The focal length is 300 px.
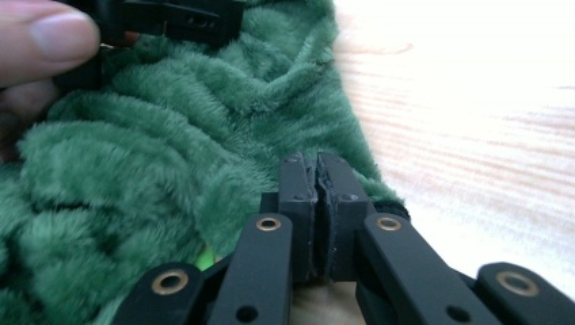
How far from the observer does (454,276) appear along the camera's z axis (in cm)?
5.3

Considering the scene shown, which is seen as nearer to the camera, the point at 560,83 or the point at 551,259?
the point at 551,259

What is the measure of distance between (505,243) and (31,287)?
0.528 feet

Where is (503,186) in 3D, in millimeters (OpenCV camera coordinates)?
(76, 8, 102)

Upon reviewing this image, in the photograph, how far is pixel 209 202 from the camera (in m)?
0.09

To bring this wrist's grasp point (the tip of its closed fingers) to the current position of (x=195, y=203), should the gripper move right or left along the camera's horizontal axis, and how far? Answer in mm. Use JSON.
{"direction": "left", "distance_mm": 38}

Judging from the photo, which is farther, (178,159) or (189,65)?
(189,65)

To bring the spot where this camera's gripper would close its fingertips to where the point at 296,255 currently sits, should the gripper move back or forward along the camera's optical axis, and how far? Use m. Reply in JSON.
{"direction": "back", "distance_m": 0.036}

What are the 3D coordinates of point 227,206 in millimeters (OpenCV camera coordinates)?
(-19, 14, 92)

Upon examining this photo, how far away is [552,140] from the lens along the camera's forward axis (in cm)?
10.6

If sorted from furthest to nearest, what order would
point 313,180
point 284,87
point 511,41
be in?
1. point 511,41
2. point 284,87
3. point 313,180

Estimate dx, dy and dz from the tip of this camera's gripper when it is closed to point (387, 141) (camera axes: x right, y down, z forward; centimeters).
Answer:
(3.2, -1.5, 0.8)

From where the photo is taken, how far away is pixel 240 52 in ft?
0.44

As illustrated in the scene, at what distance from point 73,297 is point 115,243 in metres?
0.03

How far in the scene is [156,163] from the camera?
9.6 cm

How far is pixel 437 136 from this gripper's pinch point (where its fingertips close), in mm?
54

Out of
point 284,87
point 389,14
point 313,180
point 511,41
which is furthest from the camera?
point 389,14

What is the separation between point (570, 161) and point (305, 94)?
0.10 meters

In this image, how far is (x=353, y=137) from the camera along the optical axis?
0.10 metres

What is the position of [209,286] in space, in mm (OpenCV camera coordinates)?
(-16, 26, 61)

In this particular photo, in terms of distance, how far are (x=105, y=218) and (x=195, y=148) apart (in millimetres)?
35

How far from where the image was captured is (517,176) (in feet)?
0.34

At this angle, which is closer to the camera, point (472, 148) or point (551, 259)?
point (551, 259)

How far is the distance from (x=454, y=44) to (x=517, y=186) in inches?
2.87

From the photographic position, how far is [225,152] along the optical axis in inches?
4.12

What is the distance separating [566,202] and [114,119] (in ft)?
0.52

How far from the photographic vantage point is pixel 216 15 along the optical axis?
0.14 meters
